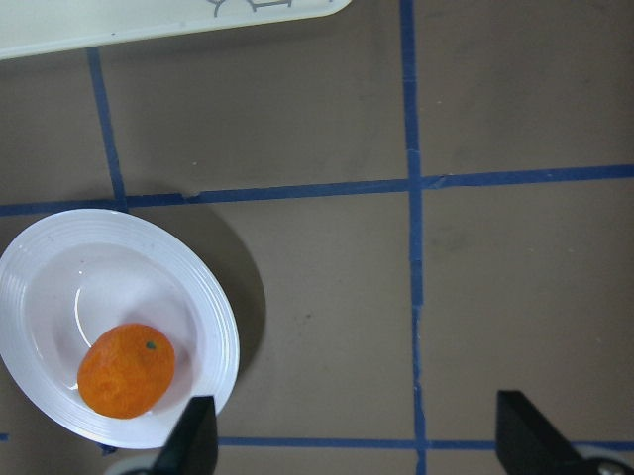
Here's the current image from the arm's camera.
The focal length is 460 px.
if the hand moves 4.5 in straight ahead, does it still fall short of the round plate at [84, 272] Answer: Yes
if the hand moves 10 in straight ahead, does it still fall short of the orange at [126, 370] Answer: No
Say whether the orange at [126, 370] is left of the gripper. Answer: Yes
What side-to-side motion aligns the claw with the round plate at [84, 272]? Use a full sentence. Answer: Lining my fingers up with the round plate at [84, 272] takes a sideways move of 8.5 in left.
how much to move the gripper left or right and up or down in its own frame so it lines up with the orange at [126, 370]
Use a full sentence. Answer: In gripper coordinates, pointing the fingers straight at the orange at [126, 370] calls for a shift of 6.6 in left and 2.6 in down.
